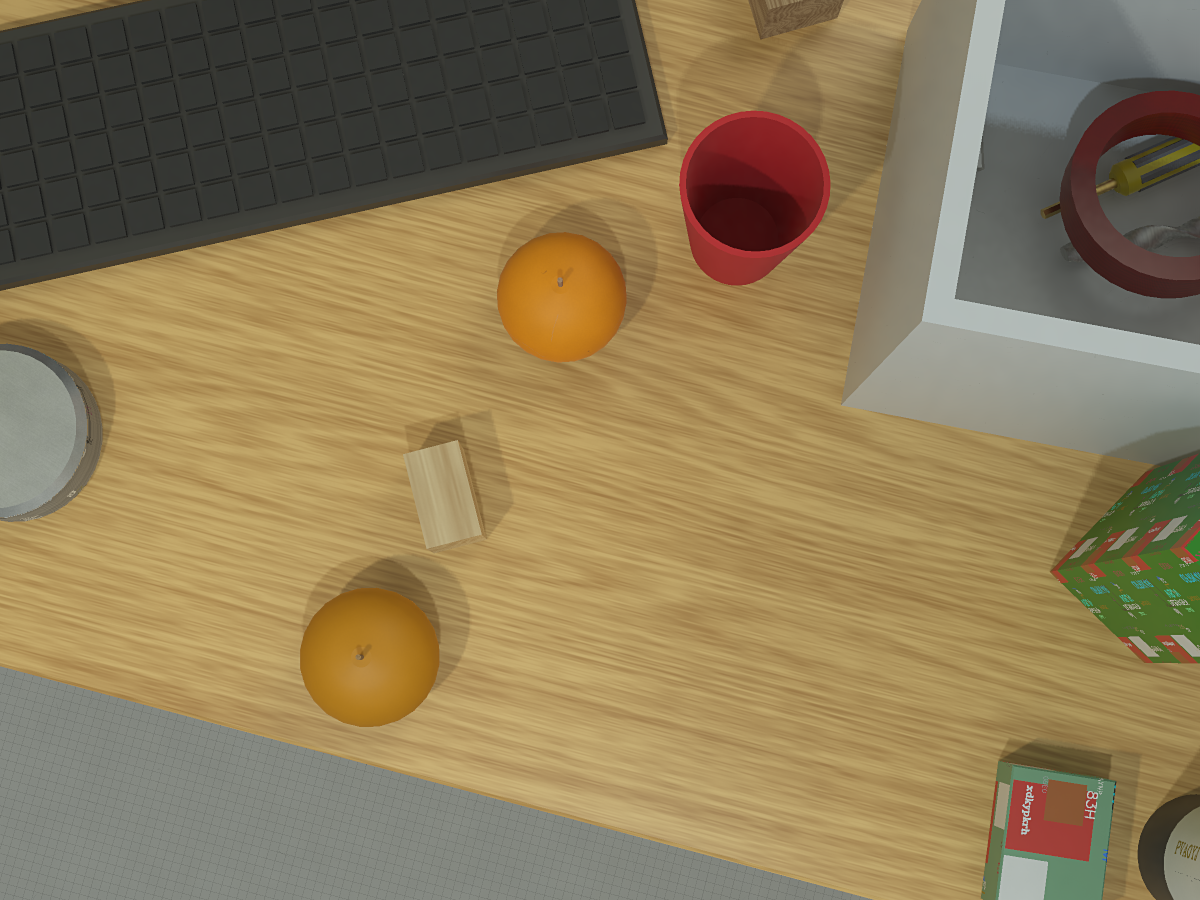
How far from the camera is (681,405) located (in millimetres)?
870

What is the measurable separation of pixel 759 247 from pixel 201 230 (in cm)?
28.1

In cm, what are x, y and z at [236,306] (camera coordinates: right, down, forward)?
(-18.4, -7.3, 87.6)

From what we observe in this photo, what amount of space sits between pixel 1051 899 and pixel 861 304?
0.300 meters

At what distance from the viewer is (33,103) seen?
2.856ft

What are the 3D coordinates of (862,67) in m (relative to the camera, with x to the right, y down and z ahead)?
(0.135, -0.197, 0.891)

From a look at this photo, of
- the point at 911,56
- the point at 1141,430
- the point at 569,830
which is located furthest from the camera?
the point at 569,830

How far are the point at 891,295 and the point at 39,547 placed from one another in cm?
43.6

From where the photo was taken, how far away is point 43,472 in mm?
830

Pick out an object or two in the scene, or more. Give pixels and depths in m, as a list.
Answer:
- screwdriver (1145, 169): 0.863 m

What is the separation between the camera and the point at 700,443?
34.15 inches

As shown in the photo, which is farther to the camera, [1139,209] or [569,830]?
[569,830]

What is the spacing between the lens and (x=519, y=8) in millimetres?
877

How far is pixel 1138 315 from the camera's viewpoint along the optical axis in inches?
34.34

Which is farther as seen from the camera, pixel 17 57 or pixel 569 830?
pixel 569 830

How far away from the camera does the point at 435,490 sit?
827 mm

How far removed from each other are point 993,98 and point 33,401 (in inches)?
19.80

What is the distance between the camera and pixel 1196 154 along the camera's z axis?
0.864m
